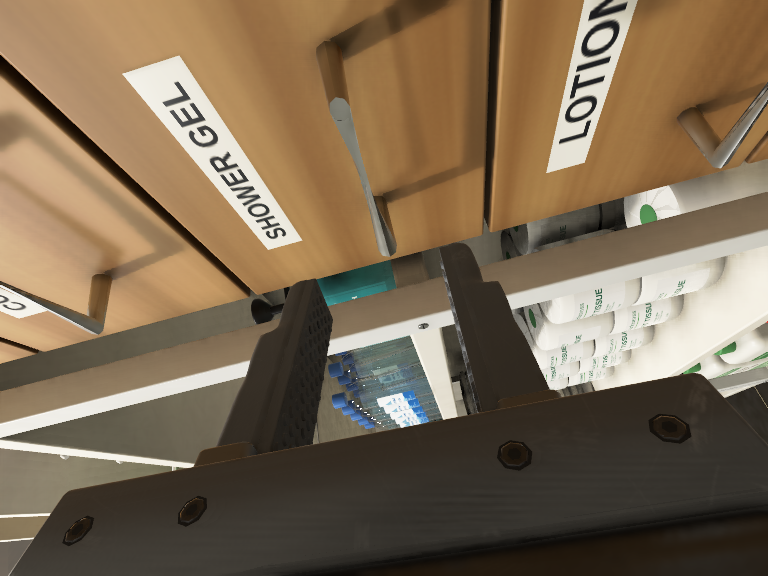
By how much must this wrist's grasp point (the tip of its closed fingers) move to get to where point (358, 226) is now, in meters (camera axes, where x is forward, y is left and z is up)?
(0.097, 0.015, 0.036)

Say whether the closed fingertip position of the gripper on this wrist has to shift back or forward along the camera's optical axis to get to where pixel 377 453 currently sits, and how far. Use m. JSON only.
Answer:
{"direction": "back", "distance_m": 0.089}

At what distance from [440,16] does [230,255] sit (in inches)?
6.73

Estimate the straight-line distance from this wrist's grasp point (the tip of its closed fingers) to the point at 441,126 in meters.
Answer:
0.090

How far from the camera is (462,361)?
185.2cm

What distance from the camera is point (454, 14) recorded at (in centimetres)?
15.3

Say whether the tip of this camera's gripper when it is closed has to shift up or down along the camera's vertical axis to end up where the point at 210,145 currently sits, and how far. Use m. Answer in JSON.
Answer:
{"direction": "up", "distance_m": 0.061}

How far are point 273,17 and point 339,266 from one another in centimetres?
16.3

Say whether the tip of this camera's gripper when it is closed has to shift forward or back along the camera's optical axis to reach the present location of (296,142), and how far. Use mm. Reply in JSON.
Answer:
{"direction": "forward", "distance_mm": 35}

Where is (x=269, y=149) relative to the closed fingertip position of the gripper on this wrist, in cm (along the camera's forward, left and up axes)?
(3.5, 5.2, 6.2)

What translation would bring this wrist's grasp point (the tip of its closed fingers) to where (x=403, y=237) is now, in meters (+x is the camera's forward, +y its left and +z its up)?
(0.115, -0.013, 0.032)

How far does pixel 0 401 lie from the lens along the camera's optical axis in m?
0.323

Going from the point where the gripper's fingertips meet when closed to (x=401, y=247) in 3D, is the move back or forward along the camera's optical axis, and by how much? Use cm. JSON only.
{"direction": "forward", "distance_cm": 12.5}

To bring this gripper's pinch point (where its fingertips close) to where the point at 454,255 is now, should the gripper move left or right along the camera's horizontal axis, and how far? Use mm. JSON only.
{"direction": "right", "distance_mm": 23}

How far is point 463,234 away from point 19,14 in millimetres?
230

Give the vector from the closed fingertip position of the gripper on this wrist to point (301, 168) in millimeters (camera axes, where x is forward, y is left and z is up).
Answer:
(49, 40, 57)

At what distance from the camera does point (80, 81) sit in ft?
0.488

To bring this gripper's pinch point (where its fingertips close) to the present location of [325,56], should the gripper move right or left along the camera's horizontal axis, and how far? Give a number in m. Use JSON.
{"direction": "left", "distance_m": 0.021}

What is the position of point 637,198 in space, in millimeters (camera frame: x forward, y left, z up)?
(471, -286, 101)

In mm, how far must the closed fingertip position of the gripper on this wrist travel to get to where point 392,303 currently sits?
142
